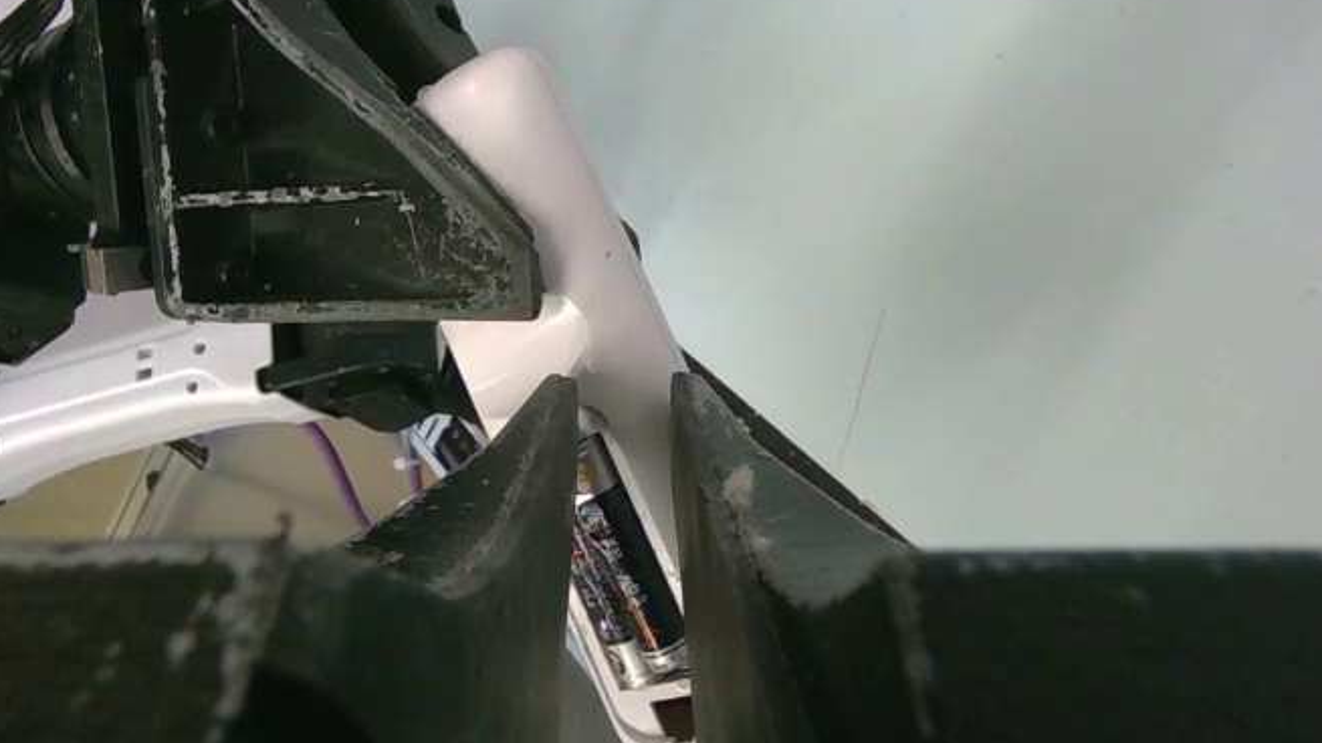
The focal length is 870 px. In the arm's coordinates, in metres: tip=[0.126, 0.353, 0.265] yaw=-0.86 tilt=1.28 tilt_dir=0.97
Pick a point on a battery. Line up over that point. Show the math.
Battery: at (604, 515)
Spot straight below the gripper: (637, 399)
Error right in the image ≈ -0.008 m
Error up in the image ≈ -0.020 m
Image right, in the arm's axes = (cos(yaw), sin(yaw)) = (cos(-0.86), sin(-0.86)) = (0.652, -0.758)
Image up, in the arm's axes = (-sin(yaw), cos(yaw)) = (0.758, 0.652)
Move = error right · image right + error up · image up = -0.008 · (0.652, -0.758) + (-0.020) · (0.758, 0.652) = (-0.020, -0.007) m
Goal = tip + move = (0.126, 0.353) + (-0.020, -0.007) = (0.106, 0.346) m
Length of the move = √((-0.020)² + (-0.007)²) = 0.021 m
Lined up to begin with (within 0.02 m)? 0.021 ≥ 0.02, so no
